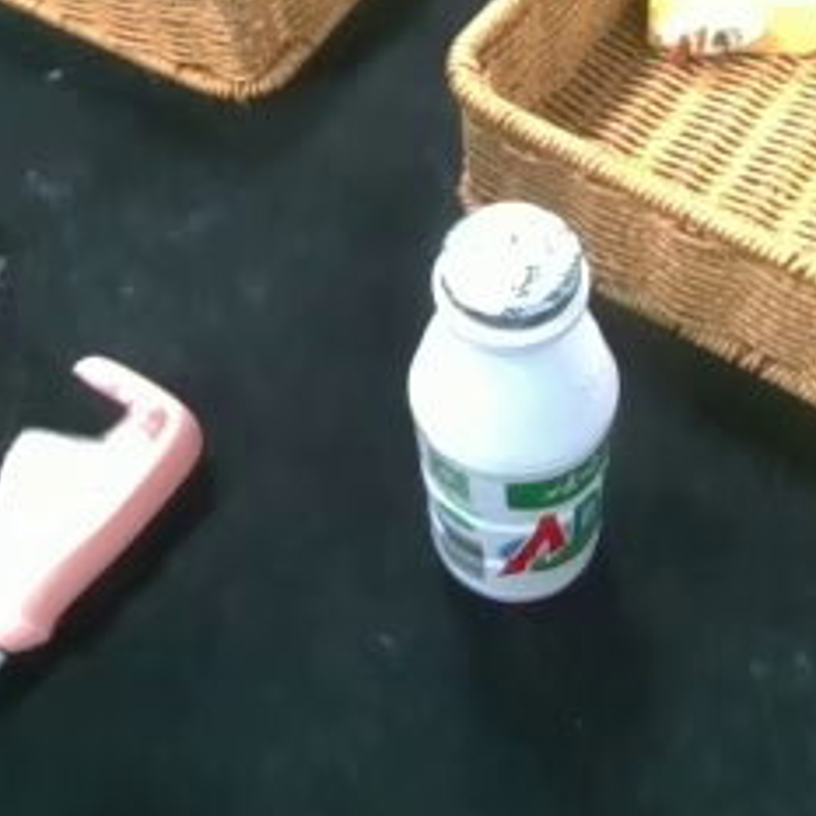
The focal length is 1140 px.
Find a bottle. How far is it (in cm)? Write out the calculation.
Pixel: (516, 379)
Edges: (411, 402), (614, 402)
Apparent span = 614 - 411 = 203 px
Real span ≈ 4.9 cm
Depth = focal length × real span / apparent span = 1140 × 4.9 / 203 = 27.5 cm
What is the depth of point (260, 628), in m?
0.358
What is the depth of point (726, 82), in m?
0.434
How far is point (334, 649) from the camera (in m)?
0.351
